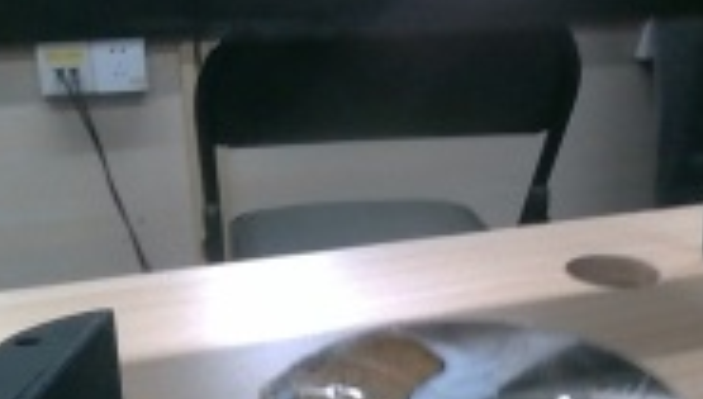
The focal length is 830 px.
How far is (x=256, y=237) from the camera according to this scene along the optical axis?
120.5 centimetres

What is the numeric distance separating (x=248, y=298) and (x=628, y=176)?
139.3cm

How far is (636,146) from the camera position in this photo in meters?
1.666

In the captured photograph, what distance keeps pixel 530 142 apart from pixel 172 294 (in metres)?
1.229

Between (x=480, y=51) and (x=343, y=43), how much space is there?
158mm

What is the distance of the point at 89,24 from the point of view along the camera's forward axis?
0.160 m

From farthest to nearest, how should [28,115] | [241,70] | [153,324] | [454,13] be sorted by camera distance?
[28,115] > [241,70] > [153,324] > [454,13]

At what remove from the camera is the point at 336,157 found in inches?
57.50

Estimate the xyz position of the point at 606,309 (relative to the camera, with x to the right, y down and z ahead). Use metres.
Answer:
(0.129, 0.056, 0.412)

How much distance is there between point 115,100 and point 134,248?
25.8 centimetres

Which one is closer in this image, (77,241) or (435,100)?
(435,100)

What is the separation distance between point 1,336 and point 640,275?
33.7 centimetres

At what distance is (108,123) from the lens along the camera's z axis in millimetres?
1437

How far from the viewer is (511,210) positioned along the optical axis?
1.602 metres

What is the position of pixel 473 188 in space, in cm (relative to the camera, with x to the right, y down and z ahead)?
(22.9, -1.8, 156.1)

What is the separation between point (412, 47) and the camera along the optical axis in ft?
3.009

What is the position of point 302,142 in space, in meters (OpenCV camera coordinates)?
(-0.056, -0.063, 0.957)

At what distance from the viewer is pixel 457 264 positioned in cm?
47.8

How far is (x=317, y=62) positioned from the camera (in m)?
0.900

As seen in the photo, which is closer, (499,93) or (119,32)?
(119,32)

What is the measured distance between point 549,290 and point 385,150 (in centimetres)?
105.8

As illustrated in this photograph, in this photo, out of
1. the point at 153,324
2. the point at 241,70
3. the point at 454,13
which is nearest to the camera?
the point at 454,13
